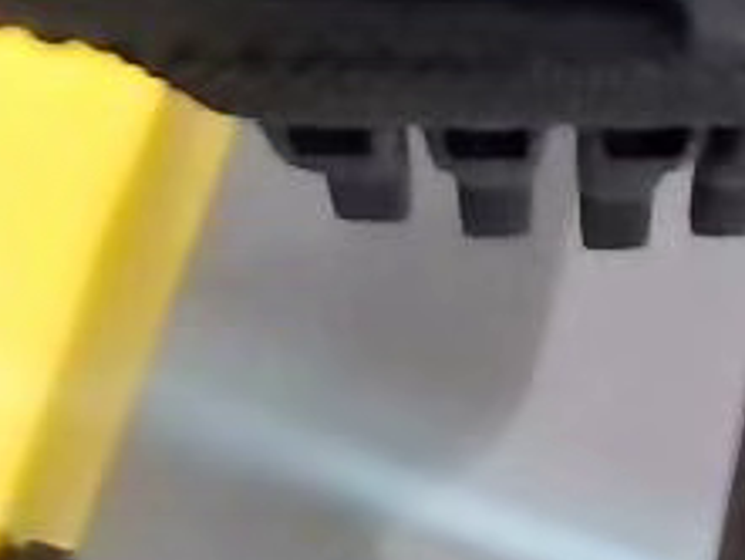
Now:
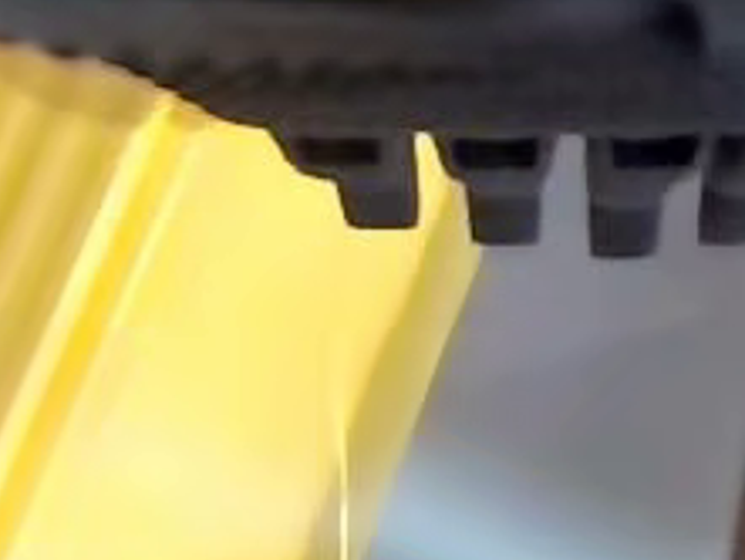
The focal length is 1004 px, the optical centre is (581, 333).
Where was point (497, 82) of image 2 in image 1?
on the gripper
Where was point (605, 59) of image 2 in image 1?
on the gripper
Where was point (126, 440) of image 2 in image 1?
out of view
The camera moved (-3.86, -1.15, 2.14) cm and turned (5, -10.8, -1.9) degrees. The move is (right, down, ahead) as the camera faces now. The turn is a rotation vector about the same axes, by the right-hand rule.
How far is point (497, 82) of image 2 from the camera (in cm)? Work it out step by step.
In image 1: it moves with the camera, so can't triangulate
Depth by eye ≈ 6.7 cm
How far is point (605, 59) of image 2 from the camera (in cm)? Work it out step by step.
In image 1: it moves with the camera, so can't triangulate
Depth by eye ≈ 6.1 cm
